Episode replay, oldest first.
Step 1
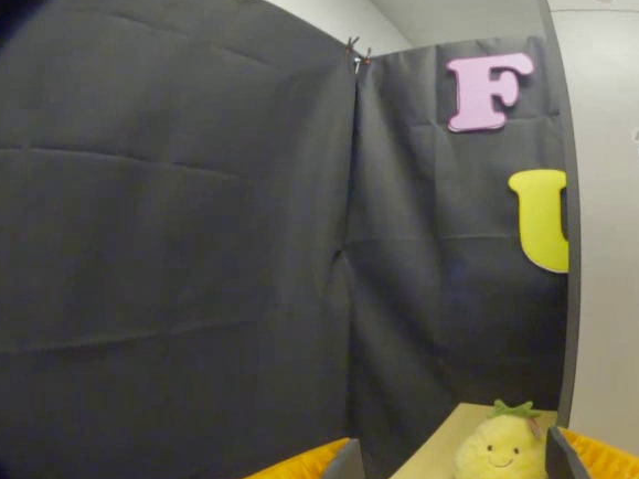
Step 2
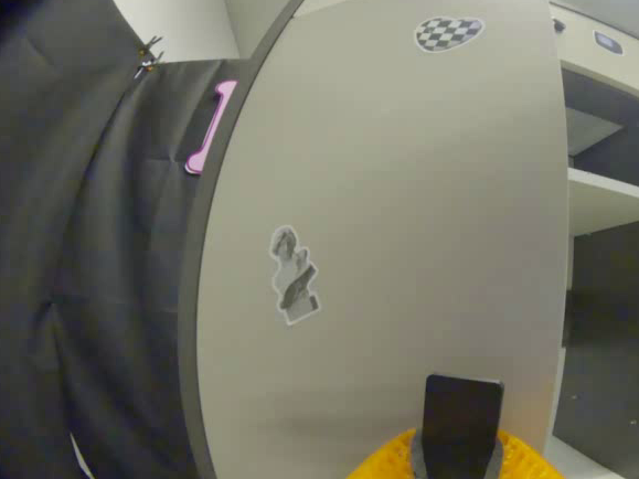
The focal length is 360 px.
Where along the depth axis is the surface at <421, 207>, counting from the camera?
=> 0.16 meters
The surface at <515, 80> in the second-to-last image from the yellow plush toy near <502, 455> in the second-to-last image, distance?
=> 1.15 meters
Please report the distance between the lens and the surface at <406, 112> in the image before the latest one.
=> 1.08 meters
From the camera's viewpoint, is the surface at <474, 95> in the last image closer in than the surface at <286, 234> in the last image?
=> Yes
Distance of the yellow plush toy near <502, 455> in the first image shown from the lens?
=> 0.44 meters
